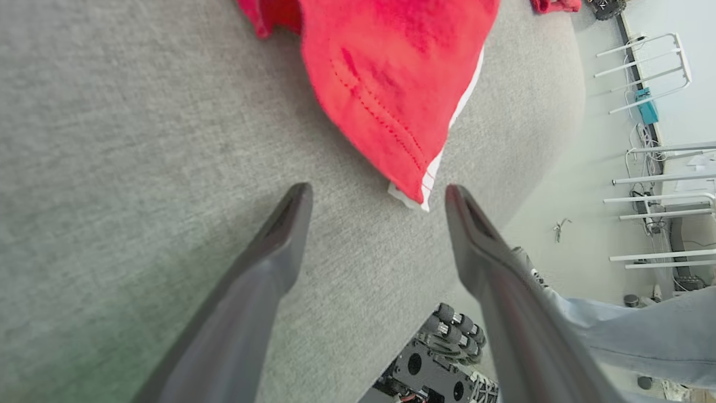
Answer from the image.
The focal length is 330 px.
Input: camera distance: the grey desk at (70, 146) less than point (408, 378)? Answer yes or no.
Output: Yes.
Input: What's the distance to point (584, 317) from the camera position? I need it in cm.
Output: 77.6
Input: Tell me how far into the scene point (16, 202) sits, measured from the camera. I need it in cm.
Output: 7.0
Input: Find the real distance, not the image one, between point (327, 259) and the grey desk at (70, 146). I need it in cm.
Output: 8.3
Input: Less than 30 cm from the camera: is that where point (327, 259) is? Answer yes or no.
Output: Yes.
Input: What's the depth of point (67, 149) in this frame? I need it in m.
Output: 0.075
